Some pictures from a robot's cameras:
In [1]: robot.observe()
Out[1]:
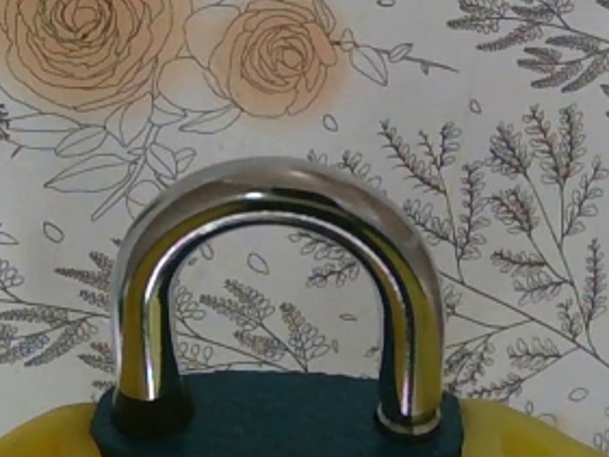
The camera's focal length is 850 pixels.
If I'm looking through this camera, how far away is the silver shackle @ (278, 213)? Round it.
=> 8 cm.
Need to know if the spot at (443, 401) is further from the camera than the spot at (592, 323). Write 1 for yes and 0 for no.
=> 0
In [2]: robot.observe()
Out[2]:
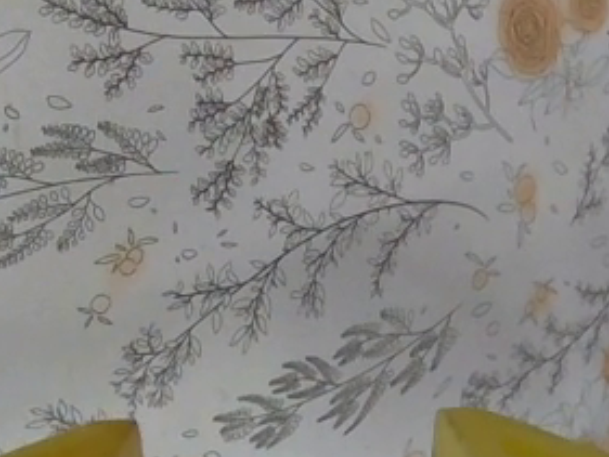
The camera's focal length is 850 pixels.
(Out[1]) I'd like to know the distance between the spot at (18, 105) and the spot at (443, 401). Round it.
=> 11 cm.
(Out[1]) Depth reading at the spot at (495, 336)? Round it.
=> 23 cm.
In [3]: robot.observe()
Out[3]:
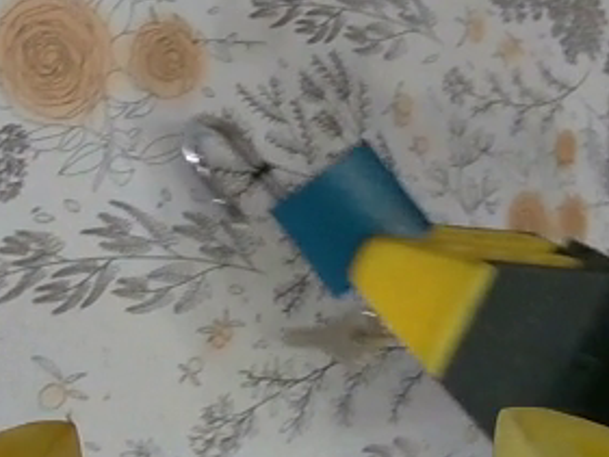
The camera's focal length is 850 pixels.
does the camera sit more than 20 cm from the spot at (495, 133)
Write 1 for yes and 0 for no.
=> 1
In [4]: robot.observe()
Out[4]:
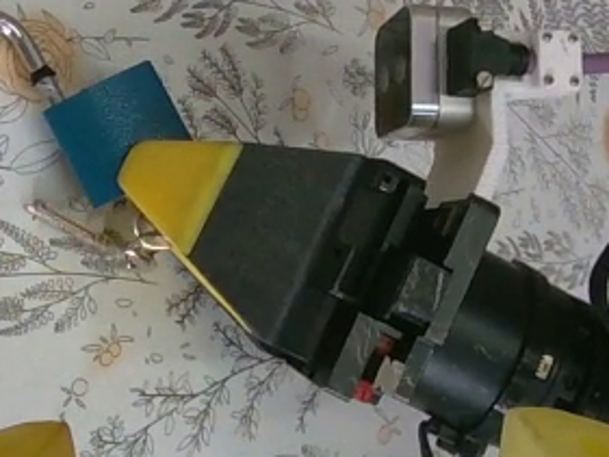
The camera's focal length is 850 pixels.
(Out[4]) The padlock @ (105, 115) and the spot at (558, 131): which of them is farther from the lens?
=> The spot at (558, 131).
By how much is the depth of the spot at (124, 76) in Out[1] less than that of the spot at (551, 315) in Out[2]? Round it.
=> 19 cm.
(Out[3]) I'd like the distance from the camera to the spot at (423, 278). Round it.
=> 24 cm.
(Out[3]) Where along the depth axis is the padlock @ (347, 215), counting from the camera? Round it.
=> 25 cm.
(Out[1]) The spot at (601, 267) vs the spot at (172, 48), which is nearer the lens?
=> The spot at (172, 48).
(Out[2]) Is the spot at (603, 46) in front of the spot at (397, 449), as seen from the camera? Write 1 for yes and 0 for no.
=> 0
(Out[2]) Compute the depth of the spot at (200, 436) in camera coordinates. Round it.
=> 27 cm.
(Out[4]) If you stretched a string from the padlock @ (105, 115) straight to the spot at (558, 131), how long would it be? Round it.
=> 33 cm.
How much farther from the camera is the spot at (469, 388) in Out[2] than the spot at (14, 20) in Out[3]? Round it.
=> 9 cm.
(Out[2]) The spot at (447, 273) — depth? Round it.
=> 32 cm.
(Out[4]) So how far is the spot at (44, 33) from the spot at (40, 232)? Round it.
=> 6 cm.
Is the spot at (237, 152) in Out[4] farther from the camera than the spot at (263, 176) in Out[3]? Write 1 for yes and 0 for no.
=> 0
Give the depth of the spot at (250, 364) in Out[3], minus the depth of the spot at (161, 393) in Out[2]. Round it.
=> 5 cm.
